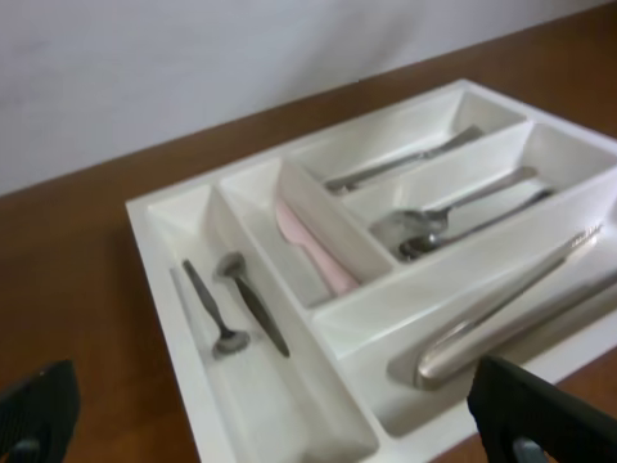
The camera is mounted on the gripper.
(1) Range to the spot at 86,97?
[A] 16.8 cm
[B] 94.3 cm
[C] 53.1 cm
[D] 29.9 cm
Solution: [C] 53.1 cm
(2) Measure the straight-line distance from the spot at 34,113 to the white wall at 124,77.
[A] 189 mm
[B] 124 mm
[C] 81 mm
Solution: [B] 124 mm
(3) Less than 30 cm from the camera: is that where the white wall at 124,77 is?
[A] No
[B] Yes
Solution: [A] No
